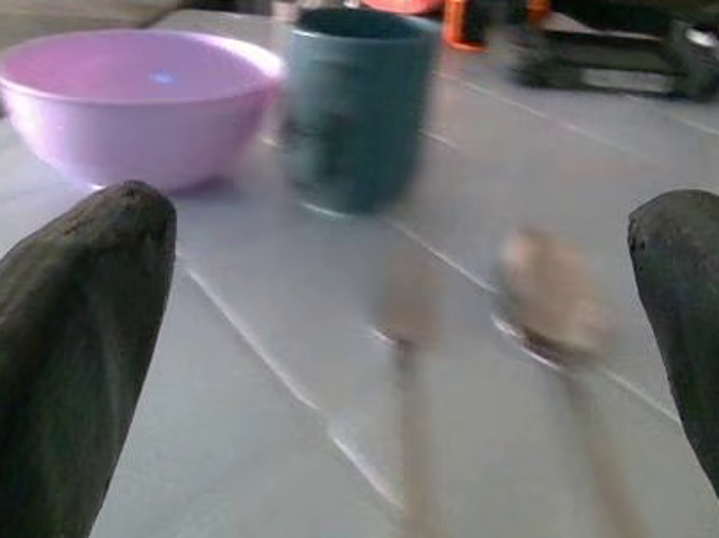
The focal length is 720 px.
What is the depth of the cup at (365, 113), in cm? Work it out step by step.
True span ≈ 6.7 cm
Endpoints: (286, 100), (422, 123)
Span in the image = √((422 − 286)² + (123 − 100)²) = 138 px
Depth = focal length × true span ÷ span in the image = 720 × 6.7 ÷ 138 = 35.0 cm
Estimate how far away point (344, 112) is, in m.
0.330
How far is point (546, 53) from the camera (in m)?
0.608
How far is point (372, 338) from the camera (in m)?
0.276
